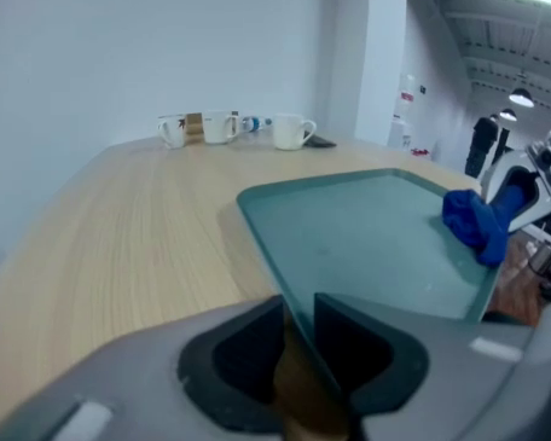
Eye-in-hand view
What distance separates the spot at pixel (351,134) from the camera, in cm?
=> 97
what's the real distance the spot at pixel (279,366) to the spot at pixel (141,326)
Report lengths in cm.
=> 9
Where along the depth axis is the spot at pixel (279,366), counting from the camera, in cm?
=> 10
